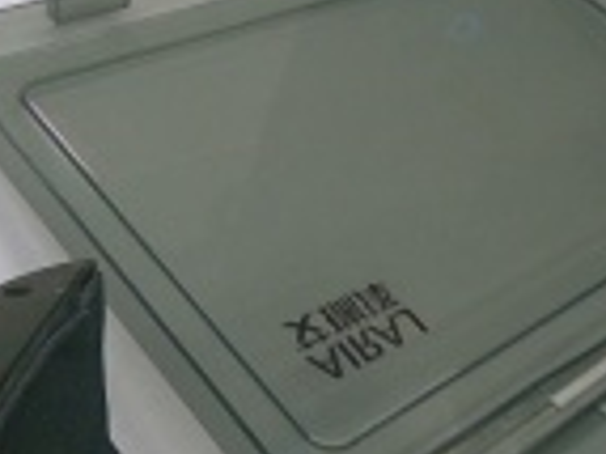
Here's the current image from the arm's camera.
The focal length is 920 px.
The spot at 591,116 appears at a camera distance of 26.6 centimetres.
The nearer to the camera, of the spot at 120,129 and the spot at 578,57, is the spot at 120,129.
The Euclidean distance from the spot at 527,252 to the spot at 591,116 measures 6.0 centimetres.
